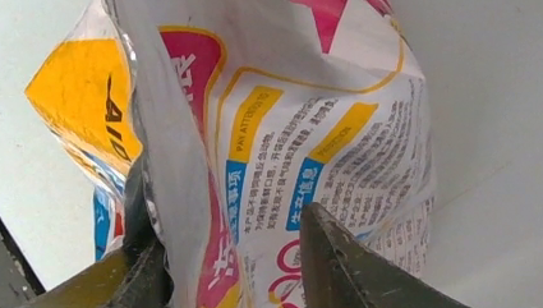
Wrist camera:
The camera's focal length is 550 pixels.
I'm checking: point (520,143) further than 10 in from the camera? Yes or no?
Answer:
Yes
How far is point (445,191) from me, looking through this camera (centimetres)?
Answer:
37.6 cm
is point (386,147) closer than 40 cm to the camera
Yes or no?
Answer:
Yes
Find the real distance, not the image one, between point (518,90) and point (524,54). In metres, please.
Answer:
0.022 m
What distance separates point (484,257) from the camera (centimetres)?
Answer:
38.6 cm
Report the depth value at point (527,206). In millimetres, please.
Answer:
373 mm
